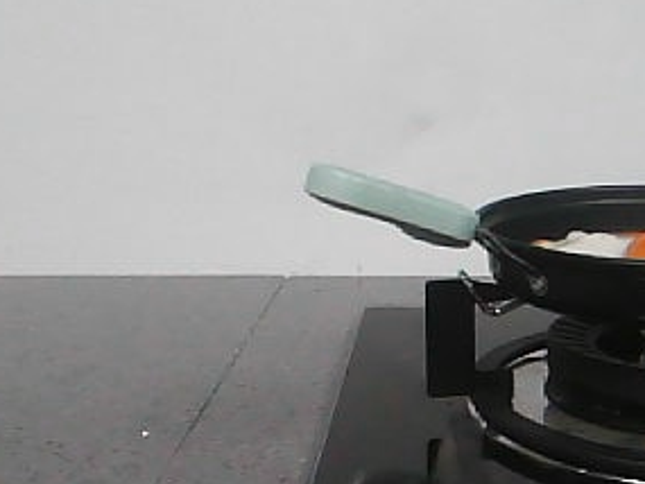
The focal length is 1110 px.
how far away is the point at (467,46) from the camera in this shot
71 centimeters

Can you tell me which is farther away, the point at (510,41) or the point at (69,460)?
the point at (510,41)

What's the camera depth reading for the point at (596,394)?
43 centimeters

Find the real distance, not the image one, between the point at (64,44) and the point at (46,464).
36 centimeters

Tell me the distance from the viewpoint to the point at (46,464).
45 centimeters

